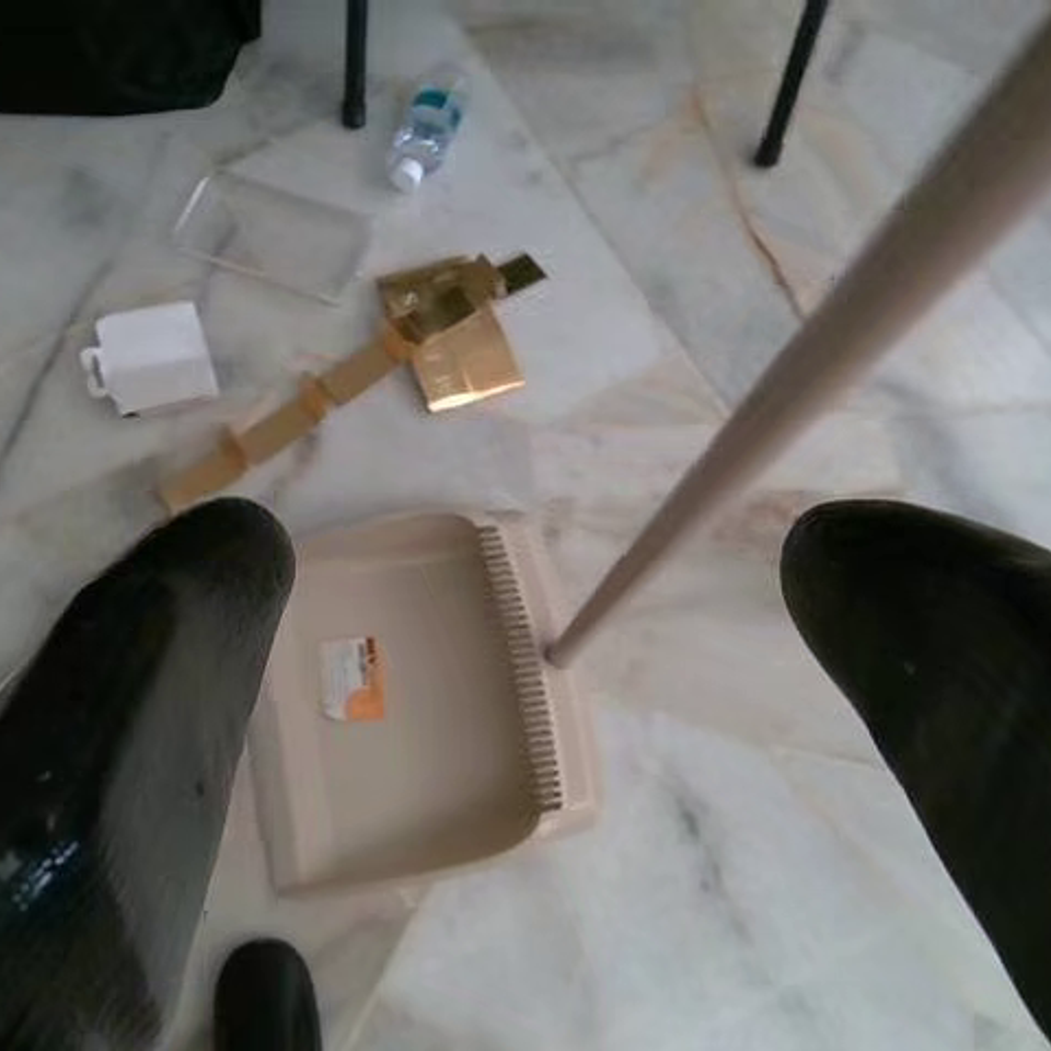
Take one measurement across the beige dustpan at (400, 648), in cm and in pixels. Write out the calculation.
Actual size ≈ 26.1 cm
Edge pixels: (377, 520), (443, 873)
Size in pixels = √((443 − 377)² + (873 − 520)²) = 359 px
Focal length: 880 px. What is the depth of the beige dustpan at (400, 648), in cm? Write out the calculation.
Depth = focal length × actual size / size in pixels = 880 × 26.1 / 359 = 64.0 cm
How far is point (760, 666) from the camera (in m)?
0.697
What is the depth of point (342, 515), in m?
0.711
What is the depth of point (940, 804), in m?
0.077
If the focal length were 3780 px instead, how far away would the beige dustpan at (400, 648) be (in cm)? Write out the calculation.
Depth = focal length × actual size / size in pixels = 3780 × 26.1 / 359 = 274.8 cm
